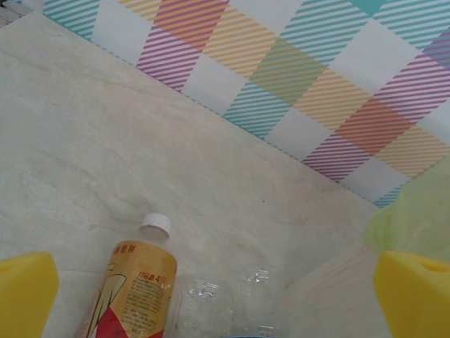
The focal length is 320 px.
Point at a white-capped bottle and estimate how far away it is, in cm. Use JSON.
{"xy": [132, 294], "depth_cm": 25.6}
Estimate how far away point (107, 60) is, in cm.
51.0
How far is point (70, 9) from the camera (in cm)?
50.8
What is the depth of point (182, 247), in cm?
37.4
